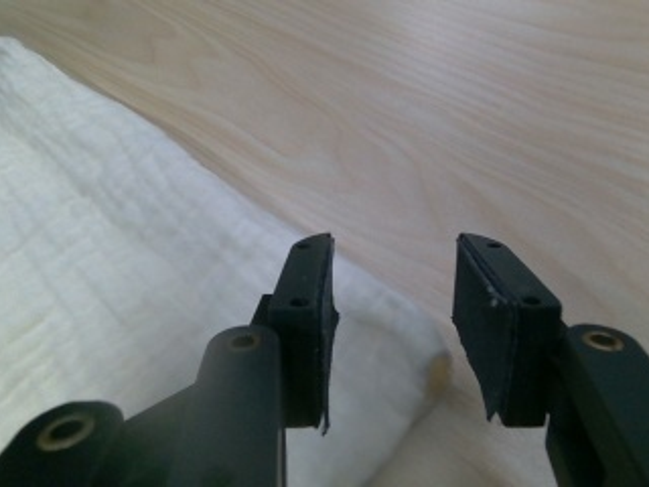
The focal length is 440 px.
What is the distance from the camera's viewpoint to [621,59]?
173 millimetres

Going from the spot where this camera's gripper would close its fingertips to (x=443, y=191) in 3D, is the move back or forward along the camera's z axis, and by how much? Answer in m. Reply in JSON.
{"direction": "forward", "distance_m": 0.044}

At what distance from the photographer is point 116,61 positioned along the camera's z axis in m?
0.243

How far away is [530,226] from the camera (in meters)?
0.141

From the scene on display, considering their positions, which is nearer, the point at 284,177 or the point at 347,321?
the point at 347,321

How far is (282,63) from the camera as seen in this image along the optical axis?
0.213m

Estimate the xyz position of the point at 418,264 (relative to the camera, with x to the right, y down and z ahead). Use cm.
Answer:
(3.1, 0.7, 14.2)

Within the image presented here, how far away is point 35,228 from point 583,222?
0.205 metres

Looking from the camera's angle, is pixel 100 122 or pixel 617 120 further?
pixel 100 122

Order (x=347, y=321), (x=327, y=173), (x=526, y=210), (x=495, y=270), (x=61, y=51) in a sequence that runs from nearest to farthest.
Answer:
1. (x=495, y=270)
2. (x=347, y=321)
3. (x=526, y=210)
4. (x=327, y=173)
5. (x=61, y=51)

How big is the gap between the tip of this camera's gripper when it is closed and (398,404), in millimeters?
39

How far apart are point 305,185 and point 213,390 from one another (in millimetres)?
118

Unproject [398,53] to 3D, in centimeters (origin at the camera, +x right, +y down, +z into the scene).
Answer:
(3.4, -8.8, 20.1)

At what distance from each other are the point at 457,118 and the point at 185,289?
0.397 feet

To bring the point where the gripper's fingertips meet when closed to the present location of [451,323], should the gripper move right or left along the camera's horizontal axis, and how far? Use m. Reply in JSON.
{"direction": "right", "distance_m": 0.021}

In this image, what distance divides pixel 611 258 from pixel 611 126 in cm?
5.8

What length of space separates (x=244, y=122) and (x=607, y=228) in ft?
0.484

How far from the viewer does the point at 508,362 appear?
7.1cm

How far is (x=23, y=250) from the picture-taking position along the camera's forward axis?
179mm

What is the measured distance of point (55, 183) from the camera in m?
0.196

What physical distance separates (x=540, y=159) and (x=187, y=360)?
0.453 ft

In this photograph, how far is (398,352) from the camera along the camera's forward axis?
0.413 ft

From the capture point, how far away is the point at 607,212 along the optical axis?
0.453ft

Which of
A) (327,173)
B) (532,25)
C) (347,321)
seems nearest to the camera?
(347,321)

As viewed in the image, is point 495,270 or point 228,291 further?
point 228,291

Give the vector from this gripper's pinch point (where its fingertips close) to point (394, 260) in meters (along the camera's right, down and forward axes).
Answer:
(0.006, -0.001, 0.033)

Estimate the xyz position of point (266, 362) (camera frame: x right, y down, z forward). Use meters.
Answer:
(-0.008, 0.017, 0.064)
